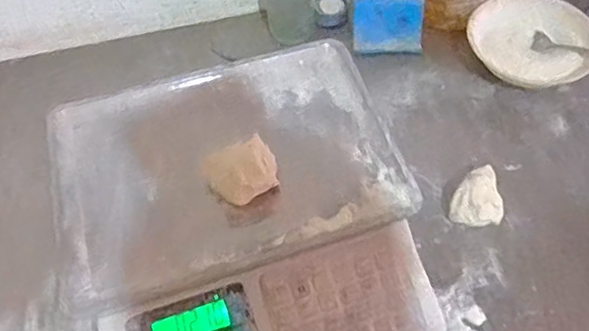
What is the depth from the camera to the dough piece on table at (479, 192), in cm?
64.7
